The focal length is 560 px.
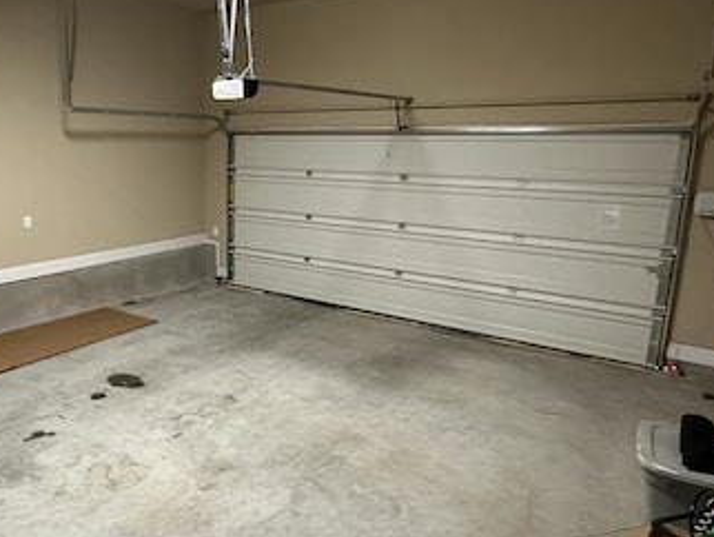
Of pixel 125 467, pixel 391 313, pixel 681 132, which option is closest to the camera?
pixel 125 467

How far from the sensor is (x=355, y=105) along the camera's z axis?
18.5 ft

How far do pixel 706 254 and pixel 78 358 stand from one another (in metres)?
4.63

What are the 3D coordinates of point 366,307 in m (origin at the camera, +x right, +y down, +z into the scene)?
(0.02, 0.39, 5.89)

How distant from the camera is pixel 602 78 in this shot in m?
4.64

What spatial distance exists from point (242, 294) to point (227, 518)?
13.1 feet

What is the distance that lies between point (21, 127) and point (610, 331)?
514cm

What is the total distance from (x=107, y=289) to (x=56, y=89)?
77.8 inches

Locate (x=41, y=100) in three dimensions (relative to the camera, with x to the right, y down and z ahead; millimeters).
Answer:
(-2817, -1488, 4499)

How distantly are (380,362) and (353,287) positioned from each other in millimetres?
1563

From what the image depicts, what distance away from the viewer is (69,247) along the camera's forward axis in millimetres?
4950

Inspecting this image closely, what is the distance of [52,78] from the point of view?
457 cm

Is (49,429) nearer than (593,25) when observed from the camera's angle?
Yes

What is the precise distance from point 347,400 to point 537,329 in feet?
7.03

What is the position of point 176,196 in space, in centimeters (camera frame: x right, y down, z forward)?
(-211, -83, 613)

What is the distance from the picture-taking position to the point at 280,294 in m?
6.32

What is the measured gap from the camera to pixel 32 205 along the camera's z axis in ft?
15.0

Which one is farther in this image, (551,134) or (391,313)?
(391,313)

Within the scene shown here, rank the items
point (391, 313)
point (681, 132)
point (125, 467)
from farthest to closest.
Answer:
point (391, 313) > point (681, 132) > point (125, 467)

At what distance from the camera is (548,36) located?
4731 mm

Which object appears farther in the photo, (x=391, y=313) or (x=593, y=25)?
(x=391, y=313)

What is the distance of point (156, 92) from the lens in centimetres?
568

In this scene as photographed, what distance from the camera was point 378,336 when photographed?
16.9 feet
